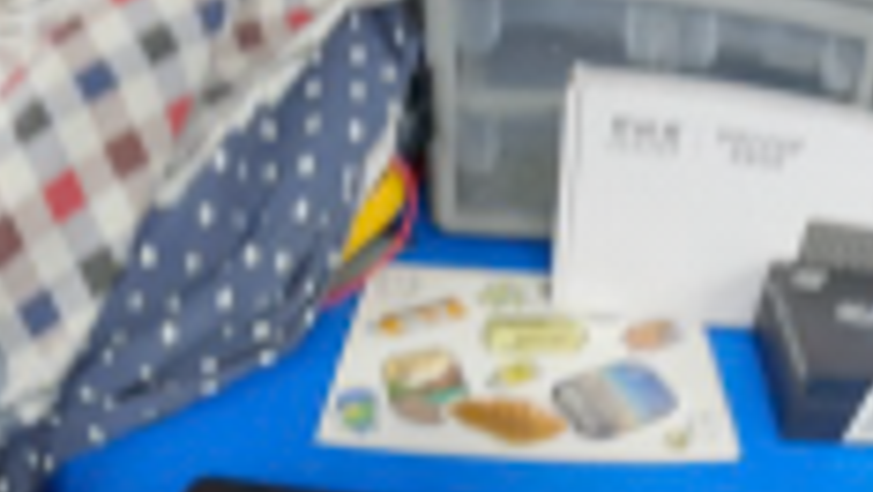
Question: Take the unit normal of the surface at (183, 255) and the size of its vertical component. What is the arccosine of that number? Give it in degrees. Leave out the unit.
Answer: 74

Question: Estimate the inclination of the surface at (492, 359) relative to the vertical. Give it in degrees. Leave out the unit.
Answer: 89

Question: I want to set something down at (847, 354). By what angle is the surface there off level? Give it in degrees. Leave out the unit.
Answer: 3

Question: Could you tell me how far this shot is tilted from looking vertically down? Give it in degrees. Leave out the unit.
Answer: 57

